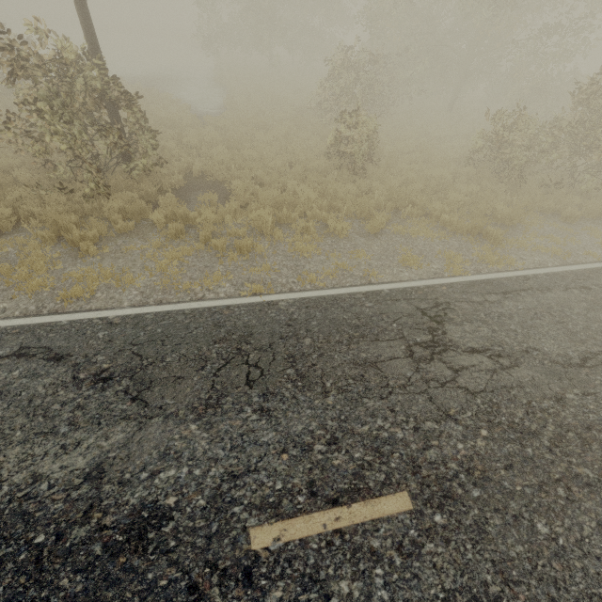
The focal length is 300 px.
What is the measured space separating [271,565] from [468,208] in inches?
408

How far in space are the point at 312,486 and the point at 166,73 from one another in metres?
32.9

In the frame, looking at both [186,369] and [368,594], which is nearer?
[368,594]

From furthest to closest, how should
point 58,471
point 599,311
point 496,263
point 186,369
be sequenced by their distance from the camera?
1. point 496,263
2. point 599,311
3. point 186,369
4. point 58,471

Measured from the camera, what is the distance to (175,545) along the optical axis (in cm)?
295

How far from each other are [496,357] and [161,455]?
5121 millimetres

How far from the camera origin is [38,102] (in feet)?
23.3

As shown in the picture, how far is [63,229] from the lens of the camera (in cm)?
688

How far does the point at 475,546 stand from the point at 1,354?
21.7 feet

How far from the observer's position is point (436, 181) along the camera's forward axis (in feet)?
33.6

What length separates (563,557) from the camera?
309cm

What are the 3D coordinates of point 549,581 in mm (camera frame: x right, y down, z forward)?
(2433, 2746, 2943)

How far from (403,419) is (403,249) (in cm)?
469

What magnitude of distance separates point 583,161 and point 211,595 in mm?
19716

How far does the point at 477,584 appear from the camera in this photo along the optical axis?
9.49ft

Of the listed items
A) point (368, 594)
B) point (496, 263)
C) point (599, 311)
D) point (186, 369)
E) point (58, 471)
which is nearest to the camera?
point (368, 594)

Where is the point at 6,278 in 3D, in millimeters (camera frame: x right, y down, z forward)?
(-5794, -434, 5914)

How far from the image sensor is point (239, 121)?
583 inches

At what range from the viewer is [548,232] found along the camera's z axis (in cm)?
880

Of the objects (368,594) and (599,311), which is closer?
(368,594)

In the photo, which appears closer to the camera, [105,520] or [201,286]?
[105,520]

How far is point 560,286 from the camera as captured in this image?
6.60 meters

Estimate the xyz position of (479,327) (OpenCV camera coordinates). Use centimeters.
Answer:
(323, 49, 546)
